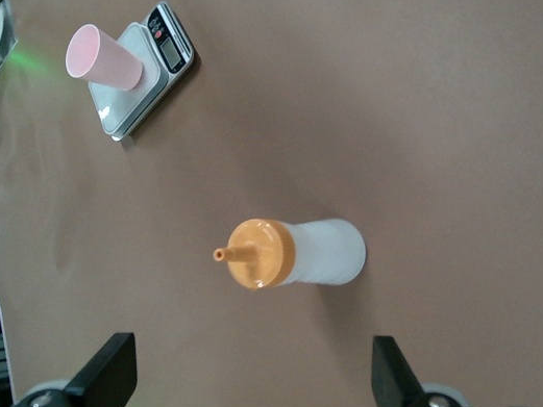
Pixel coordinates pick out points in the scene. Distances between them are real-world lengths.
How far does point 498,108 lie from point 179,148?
42.2 cm

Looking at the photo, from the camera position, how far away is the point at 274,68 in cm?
52.3

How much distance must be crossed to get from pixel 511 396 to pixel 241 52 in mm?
501

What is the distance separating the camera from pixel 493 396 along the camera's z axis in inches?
13.43

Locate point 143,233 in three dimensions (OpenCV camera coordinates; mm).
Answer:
(-196, 46, 624)

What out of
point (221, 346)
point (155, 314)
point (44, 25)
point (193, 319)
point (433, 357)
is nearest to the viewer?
point (433, 357)

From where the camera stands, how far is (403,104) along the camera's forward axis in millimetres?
419

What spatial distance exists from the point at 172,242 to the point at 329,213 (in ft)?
0.826

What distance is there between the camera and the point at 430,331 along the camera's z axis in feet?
1.233

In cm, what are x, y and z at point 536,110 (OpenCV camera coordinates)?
(23.7, -8.3, 34.9)

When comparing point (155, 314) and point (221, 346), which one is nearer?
point (221, 346)

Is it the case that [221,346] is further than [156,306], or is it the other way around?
[156,306]

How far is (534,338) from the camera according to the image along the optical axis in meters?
0.330

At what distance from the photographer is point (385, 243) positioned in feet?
1.350

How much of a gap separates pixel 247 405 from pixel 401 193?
30.6 centimetres

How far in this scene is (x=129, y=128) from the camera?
0.648m

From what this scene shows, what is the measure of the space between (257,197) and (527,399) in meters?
0.340

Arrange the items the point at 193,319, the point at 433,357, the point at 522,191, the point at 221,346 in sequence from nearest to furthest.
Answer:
the point at 522,191 → the point at 433,357 → the point at 221,346 → the point at 193,319

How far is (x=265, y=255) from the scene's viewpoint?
302 mm

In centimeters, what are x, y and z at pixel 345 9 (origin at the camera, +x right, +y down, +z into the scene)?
(8.8, -23.2, 47.4)

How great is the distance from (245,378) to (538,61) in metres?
0.455

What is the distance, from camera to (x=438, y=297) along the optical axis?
1.234 ft

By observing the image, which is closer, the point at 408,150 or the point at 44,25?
the point at 408,150
